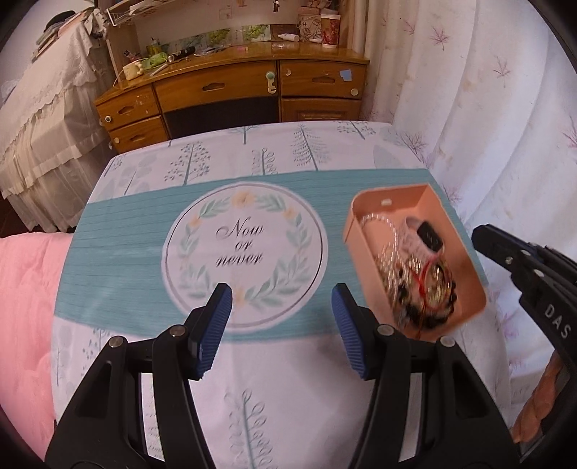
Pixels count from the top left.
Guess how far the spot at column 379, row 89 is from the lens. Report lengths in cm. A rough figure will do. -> approx. 62 cm
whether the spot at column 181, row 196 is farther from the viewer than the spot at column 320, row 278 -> yep
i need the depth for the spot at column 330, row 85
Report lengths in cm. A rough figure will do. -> approx. 72 cm
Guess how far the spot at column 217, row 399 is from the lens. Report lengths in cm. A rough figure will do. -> approx. 16 cm
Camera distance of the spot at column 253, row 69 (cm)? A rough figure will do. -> approx. 66 cm
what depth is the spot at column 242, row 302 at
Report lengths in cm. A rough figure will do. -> approx. 22 cm
